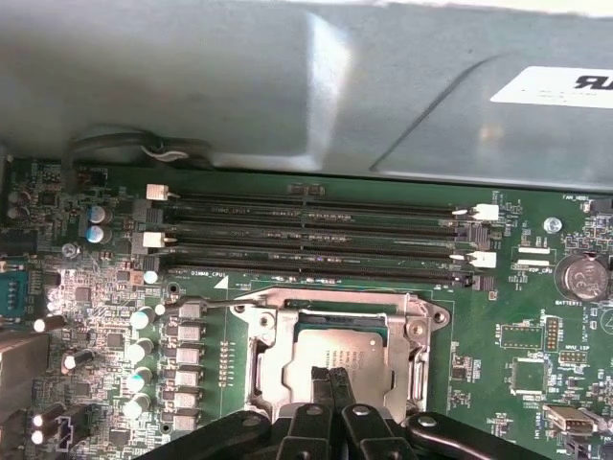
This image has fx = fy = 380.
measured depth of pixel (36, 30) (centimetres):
7.3
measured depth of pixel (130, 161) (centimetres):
17.4
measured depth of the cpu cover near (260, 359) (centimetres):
17.3
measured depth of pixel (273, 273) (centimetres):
17.8
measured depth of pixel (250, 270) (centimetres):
17.8
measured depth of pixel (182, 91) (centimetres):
9.9
